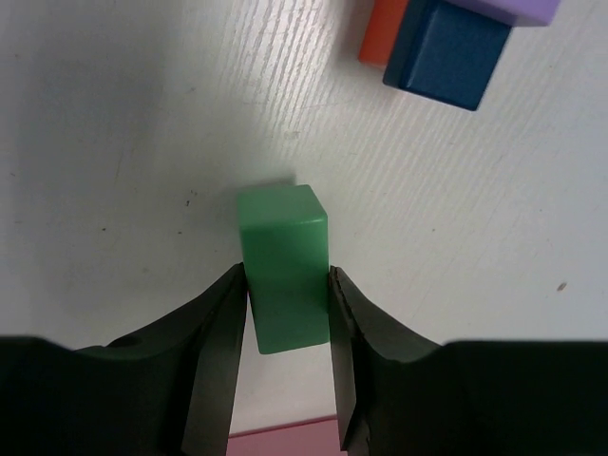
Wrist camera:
Q1. If a divider were set up midway between the green block at (281, 218) and the purple block at (520, 13), which compartment would the green block at (281, 218) end up in, from the camera's view: left or right?
A. left
B. right
A1. A

Q2. Starting at the middle of the photo, does the path to the purple block at (520, 13) head away from or towards the right border?
A. towards
B. away from
A2. A

